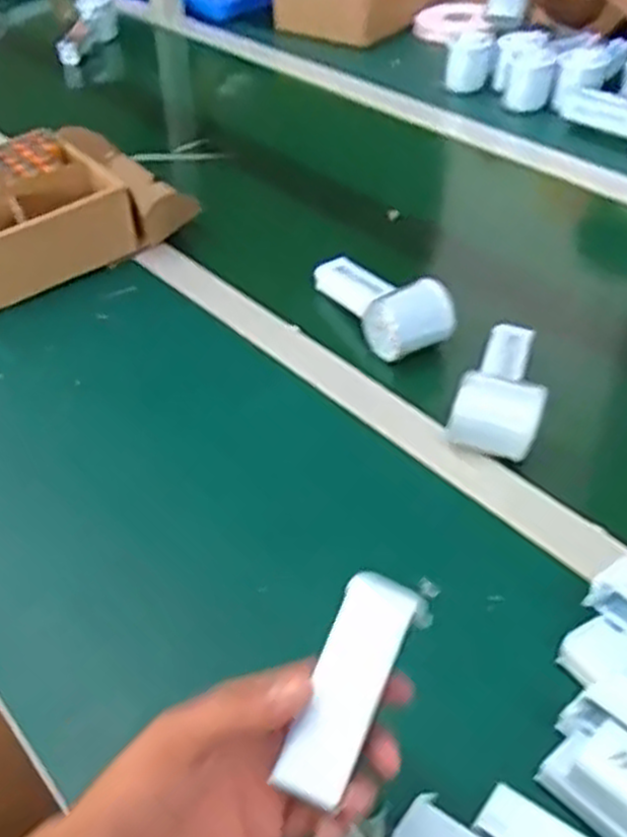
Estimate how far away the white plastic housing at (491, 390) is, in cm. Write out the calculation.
Endpoints: (523, 327), (480, 454)
True span ≈ 10.5 cm
Span in pixels = √((523 - 480)² + (454 - 327)²) = 134 px
Focal length ≈ 800 px
Distance from the camera = focal length · true span / span in pixels = 800 · 10.5 / 134 = 62.7 cm
